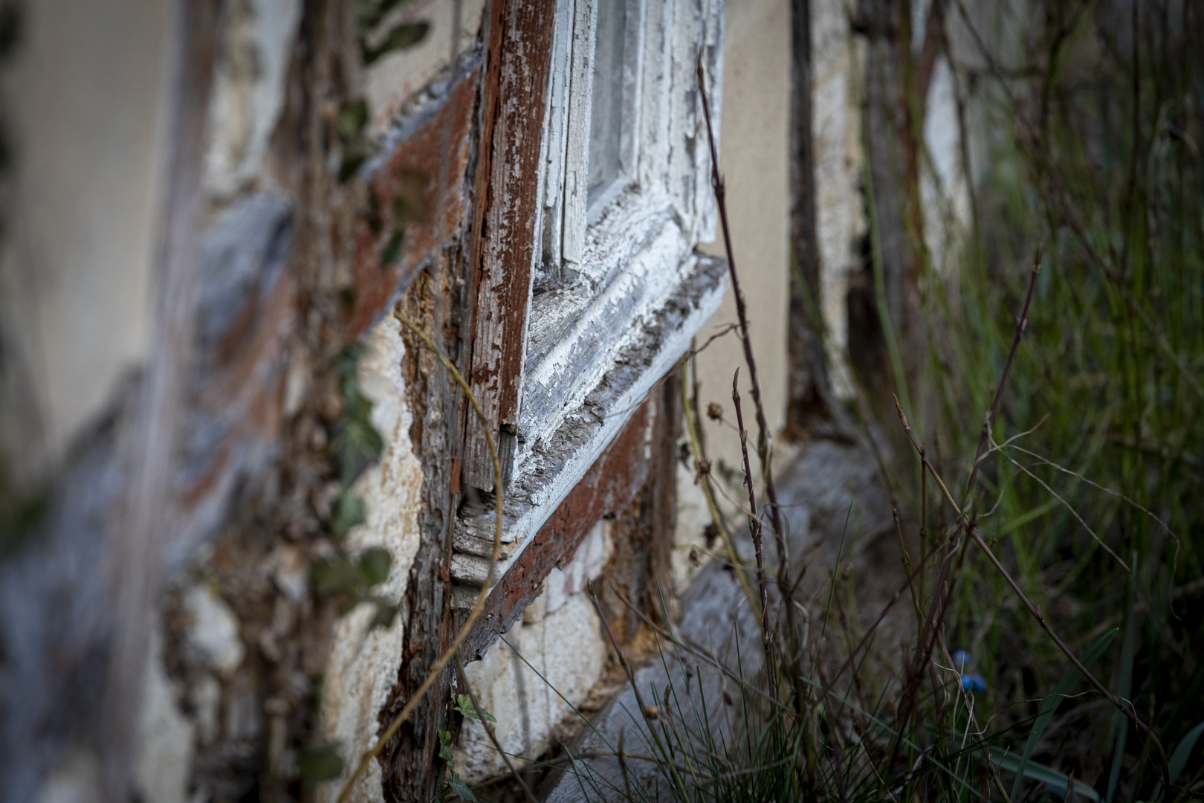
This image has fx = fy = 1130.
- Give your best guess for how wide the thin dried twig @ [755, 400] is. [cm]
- 0.7 centimetres, roughly.
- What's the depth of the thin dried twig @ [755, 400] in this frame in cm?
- I'd say 114.5 centimetres.
